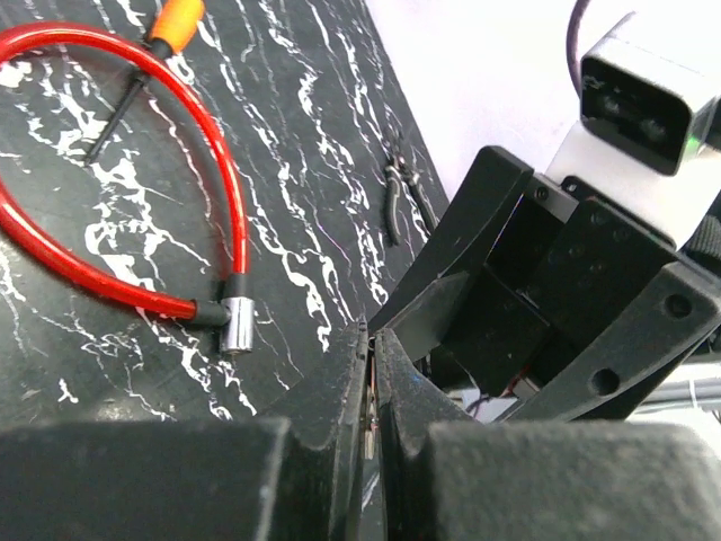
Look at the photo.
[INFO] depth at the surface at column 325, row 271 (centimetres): 49
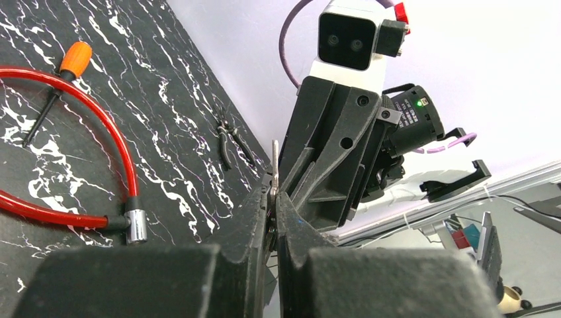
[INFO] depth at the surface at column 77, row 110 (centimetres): 38
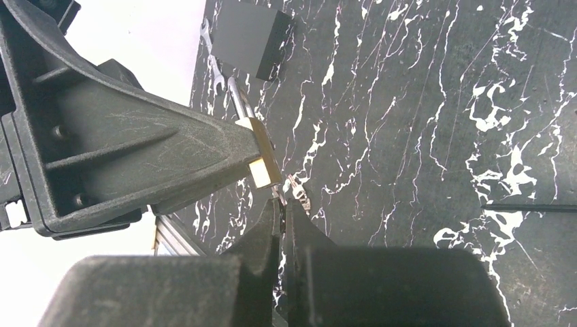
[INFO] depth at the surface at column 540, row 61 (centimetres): 23
